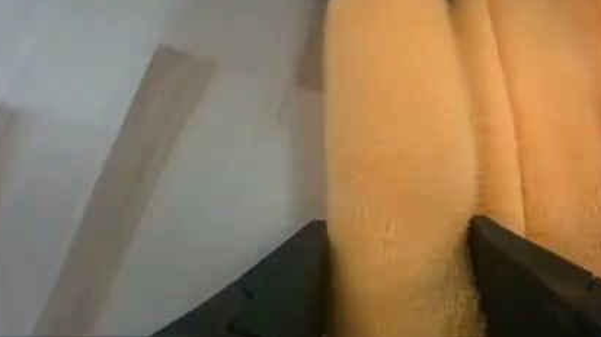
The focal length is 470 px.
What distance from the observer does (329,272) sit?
0.326ft

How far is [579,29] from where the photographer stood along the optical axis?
124 millimetres

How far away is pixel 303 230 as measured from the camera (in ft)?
0.324

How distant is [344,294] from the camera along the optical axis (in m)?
0.098

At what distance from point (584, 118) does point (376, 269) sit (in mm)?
72

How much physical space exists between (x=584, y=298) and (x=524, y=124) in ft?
0.212

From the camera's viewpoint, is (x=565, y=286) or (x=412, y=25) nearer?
(x=565, y=286)

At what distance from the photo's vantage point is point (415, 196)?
0.101 m

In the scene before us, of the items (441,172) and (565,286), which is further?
(441,172)

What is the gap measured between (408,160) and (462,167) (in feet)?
0.043

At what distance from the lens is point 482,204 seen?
106mm

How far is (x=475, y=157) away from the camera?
0.353 feet

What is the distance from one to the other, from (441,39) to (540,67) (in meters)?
0.032

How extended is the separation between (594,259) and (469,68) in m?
0.057

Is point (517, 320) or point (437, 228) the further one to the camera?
point (437, 228)

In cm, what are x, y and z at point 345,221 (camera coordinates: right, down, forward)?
(1.0, 1.1, 10.1)

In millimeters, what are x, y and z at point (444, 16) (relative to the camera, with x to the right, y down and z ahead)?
(37, -39, 117)

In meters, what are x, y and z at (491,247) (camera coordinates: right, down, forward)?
(0.037, 0.015, 0.089)

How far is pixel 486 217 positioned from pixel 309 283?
4.8 cm

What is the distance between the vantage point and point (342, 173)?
104 mm

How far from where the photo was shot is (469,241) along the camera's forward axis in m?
0.102
